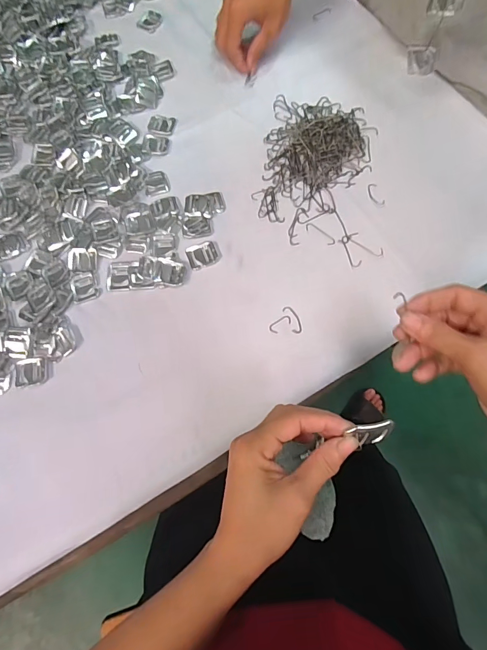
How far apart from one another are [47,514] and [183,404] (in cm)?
16.2

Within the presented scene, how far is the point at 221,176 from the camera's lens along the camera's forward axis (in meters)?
0.487

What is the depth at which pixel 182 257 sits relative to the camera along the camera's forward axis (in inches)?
17.53

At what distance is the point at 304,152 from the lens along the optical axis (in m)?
0.486

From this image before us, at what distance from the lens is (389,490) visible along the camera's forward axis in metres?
0.621

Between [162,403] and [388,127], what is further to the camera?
[388,127]

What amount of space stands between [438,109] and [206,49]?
34.3 centimetres

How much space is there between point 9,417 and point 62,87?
454 mm

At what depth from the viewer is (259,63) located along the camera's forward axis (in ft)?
1.771

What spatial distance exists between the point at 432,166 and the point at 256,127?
234mm

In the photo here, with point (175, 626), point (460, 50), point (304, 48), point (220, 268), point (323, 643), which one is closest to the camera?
point (175, 626)

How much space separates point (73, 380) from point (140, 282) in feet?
0.424

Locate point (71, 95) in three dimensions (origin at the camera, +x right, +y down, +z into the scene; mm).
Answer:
(-241, -321, 530)

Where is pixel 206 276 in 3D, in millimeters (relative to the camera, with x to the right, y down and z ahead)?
(-43, -56, 439)

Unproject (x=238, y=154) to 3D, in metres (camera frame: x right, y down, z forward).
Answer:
(-0.007, -0.223, 0.496)

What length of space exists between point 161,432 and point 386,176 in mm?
409

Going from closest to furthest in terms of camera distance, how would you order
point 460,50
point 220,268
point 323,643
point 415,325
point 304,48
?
point 415,325 < point 323,643 < point 220,268 < point 460,50 < point 304,48

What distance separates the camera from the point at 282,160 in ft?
1.597

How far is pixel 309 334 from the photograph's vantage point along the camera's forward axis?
412 millimetres

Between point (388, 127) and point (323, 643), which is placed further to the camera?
point (388, 127)

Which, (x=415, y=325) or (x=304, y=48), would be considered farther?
(x=304, y=48)

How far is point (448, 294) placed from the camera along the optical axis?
27.1 cm

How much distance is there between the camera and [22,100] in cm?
53.7
